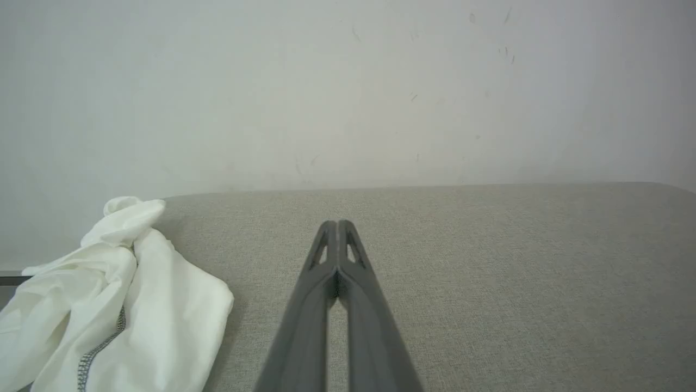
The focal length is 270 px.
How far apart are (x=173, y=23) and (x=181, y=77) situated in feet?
0.278

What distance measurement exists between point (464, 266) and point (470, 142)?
377 millimetres

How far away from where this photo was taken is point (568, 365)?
0.213m

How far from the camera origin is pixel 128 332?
206 millimetres

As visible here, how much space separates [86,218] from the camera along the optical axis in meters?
0.642

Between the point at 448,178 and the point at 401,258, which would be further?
the point at 448,178

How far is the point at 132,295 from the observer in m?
0.229

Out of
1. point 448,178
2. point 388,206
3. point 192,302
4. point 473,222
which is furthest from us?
point 448,178

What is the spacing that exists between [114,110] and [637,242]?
0.893 metres

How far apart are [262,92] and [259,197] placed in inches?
8.22

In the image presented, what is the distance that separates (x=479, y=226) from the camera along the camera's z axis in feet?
1.175

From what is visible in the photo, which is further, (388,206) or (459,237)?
(388,206)

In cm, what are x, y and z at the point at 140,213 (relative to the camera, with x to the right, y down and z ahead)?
(-25.9, 0.6, 32.7)

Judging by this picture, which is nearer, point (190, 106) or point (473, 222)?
point (473, 222)

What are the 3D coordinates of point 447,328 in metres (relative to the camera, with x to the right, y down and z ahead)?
(0.091, 0.109, 0.239)

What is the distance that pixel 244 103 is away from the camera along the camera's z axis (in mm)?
506

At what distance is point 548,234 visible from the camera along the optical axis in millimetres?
347

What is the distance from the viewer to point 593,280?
0.931ft

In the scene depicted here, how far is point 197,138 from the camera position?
53.9 centimetres

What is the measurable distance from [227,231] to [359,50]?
375 millimetres

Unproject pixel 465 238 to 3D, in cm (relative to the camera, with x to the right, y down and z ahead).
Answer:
(15.1, 3.8, 33.8)

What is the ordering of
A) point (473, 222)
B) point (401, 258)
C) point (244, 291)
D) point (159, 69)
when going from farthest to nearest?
point (159, 69) → point (473, 222) → point (401, 258) → point (244, 291)

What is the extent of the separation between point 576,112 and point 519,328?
55.6 centimetres
